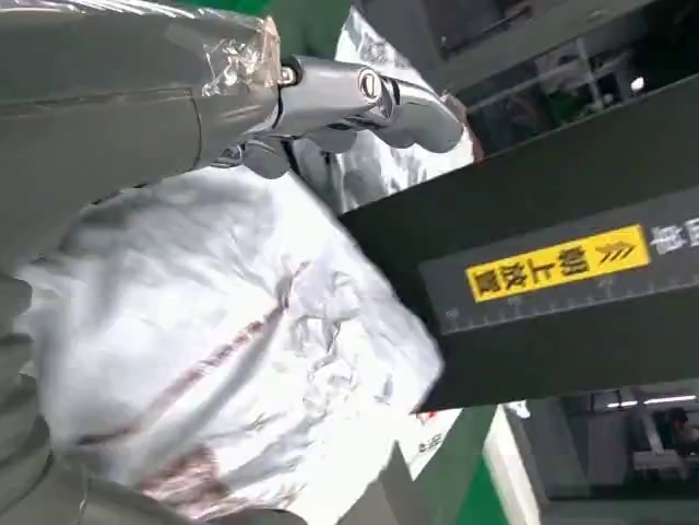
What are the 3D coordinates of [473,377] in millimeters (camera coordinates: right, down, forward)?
(85, 79, 327)

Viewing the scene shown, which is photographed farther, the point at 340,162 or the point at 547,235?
the point at 340,162

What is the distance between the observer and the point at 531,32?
7.021ft

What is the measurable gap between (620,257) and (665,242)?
2.3 cm

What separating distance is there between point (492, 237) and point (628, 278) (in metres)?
0.078

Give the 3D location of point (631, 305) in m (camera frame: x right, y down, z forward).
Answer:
(0.161, 0.025, 0.272)

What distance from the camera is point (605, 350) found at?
0.284 metres

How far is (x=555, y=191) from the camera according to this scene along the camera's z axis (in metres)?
0.276

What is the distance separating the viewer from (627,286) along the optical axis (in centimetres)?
27.1

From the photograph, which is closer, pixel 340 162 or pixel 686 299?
pixel 686 299

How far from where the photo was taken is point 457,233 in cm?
30.8

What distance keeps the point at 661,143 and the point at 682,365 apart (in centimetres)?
12.4

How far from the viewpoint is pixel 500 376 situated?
1.042 feet

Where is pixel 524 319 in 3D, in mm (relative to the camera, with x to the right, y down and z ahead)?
(111, 36, 301)

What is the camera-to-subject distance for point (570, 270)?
282 mm

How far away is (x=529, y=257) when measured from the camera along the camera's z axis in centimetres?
29.1

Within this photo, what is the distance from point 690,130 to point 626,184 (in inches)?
1.47

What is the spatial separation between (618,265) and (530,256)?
0.047 meters

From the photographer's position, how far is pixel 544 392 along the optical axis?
30.7cm

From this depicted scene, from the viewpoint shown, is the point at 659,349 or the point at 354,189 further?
the point at 354,189

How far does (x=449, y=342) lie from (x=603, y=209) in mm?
128
